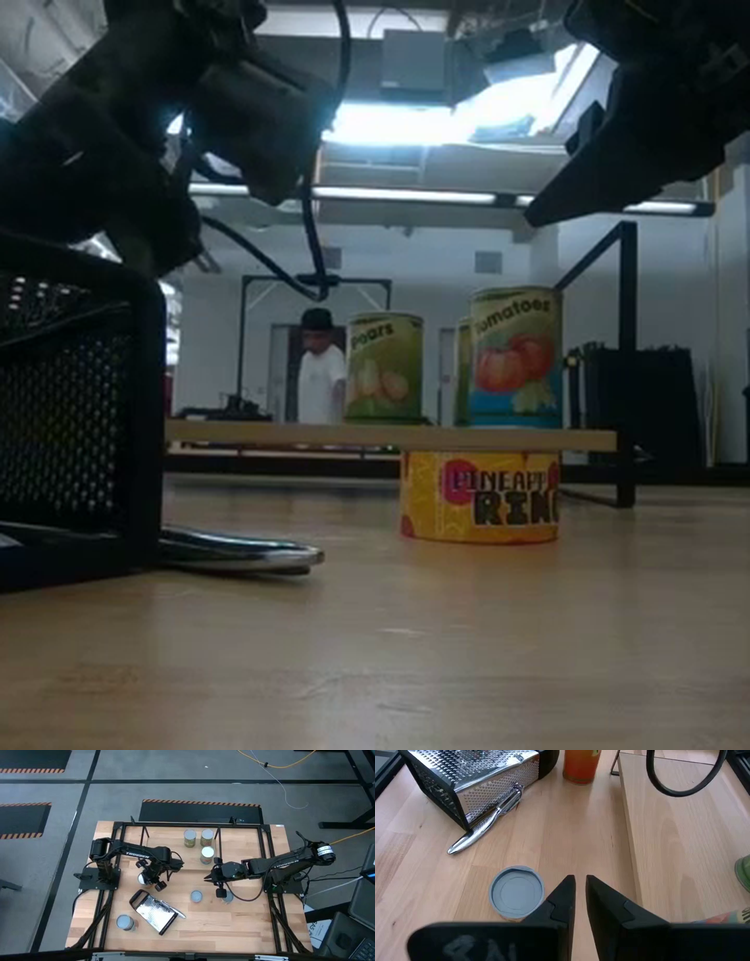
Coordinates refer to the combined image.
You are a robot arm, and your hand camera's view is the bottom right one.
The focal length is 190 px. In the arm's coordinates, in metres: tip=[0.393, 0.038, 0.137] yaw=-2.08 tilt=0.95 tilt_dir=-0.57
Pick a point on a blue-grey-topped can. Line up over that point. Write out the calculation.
Blue-grey-topped can: pixel (515, 892)
Spot straight below the gripper: (560, 938)
Gap right in the image ≈ -0.055 m
Gap up in the image ≈ 0.046 m
Image right, in the arm's axes = (cos(yaw), sin(yaw)) = (cos(-2.08), sin(-2.08)) = (-0.487, -0.873)
Image up, in the arm's axes = (-sin(yaw), cos(yaw)) = (0.873, -0.487)
Move = gap right · image right + gap up · image up = -0.055 · (-0.487, -0.873) + 0.046 · (0.873, -0.487) = (0.067, 0.026) m
Goal = tip + move = (0.393, 0.038) + (0.067, 0.026) = (0.460, 0.064) m
Length of the move = √(0.067² + 0.026²) = 0.072 m
Lined up already (within 0.02 m)? 0.072 ≥ 0.02, so no
